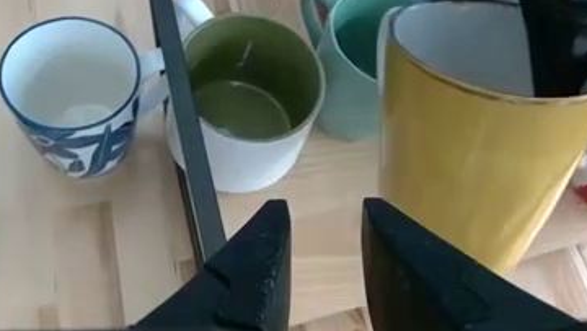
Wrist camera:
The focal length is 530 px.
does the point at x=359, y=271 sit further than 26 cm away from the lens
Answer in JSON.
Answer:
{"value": true}
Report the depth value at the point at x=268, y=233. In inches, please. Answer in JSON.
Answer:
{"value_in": 3.4}
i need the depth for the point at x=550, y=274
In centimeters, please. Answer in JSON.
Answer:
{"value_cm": 47.6}
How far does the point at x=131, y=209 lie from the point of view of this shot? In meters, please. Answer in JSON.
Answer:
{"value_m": 0.412}
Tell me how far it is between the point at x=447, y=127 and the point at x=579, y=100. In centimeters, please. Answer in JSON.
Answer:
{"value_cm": 4.8}
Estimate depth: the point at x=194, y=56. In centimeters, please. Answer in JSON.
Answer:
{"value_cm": 34.6}
